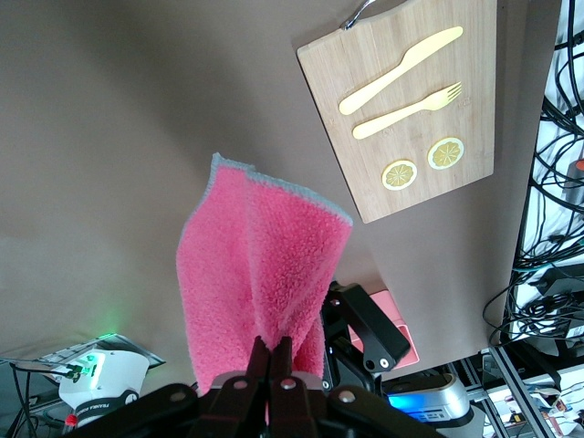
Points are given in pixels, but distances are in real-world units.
The spot at (217, 76) from the spot at (95, 258), distance? Answer: 41.5 centimeters.
Distance of the spot at (229, 121) from the lens? Answer: 48.9 centimeters.
The spot at (478, 49) or the spot at (95, 258): which one is nearer the camera? Answer: The spot at (478, 49).
If I'm looking through this camera, how far away is the spot at (566, 315)? Answer: 107.2 centimeters.
Where along the depth axis is the spot at (198, 85), counting from the camera? Answer: 44.7 centimeters.
